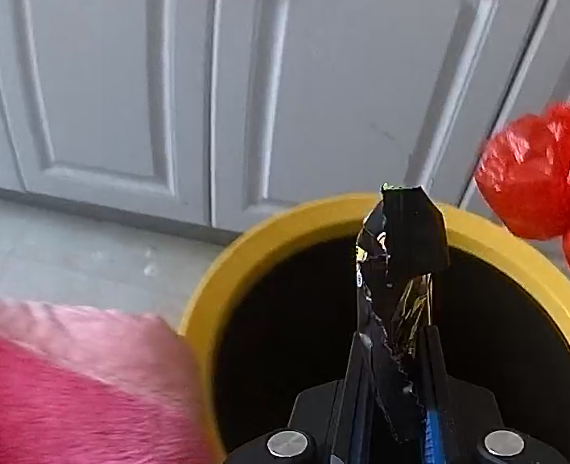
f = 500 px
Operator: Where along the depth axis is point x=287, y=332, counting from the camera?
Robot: 14 in.
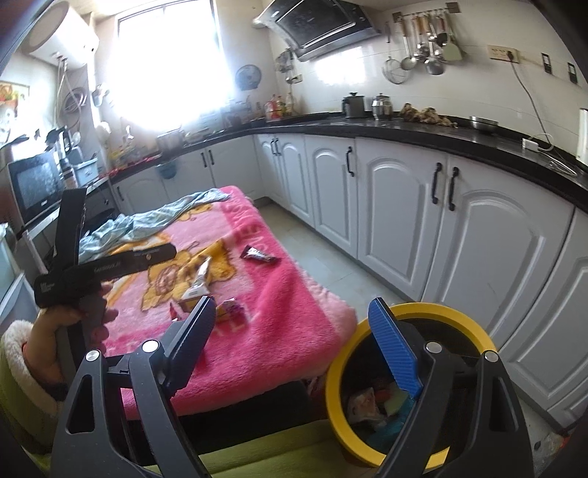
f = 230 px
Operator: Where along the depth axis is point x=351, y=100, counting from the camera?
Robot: 46 in.
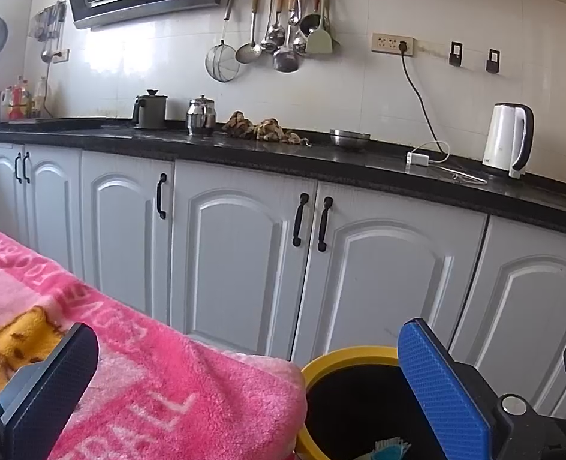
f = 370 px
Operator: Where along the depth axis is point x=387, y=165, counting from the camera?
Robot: 33 in.
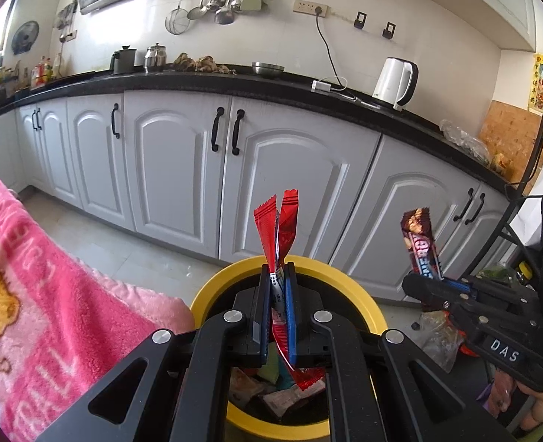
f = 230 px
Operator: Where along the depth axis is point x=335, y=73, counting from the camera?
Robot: 34 in.
